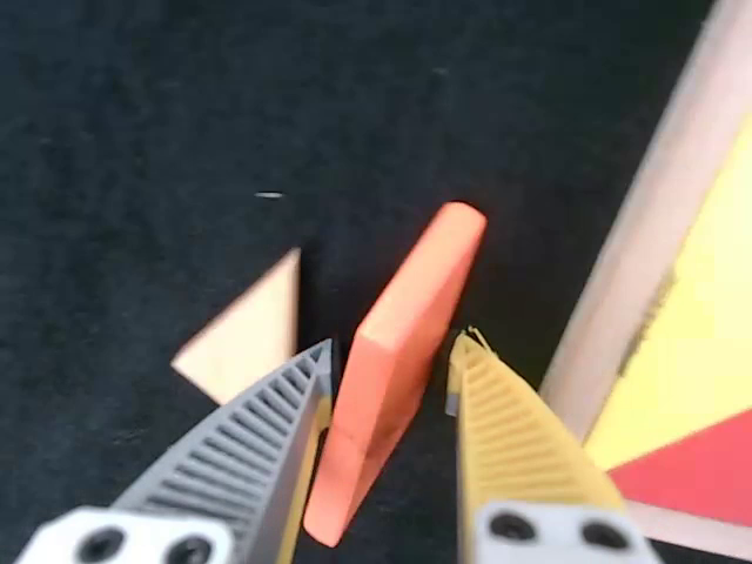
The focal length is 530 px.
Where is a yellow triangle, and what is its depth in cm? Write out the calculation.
Location: (247, 341)
Edge pixels: (231, 303), (284, 362)
Apparent size = sqrt((284 - 231)^2 + (362 - 303)^2) = 79 px
Physical size: about 1.7 cm
Distance = focal length * physical size / apparent size = 530 * 1.7 / 79 = 11.4 cm
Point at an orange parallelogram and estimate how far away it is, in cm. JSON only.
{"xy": [401, 334], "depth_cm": 9.4}
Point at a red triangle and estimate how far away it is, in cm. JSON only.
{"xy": [698, 475], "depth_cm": 13.2}
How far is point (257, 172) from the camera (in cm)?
10.8
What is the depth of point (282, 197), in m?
0.11
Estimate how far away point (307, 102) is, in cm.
10.4
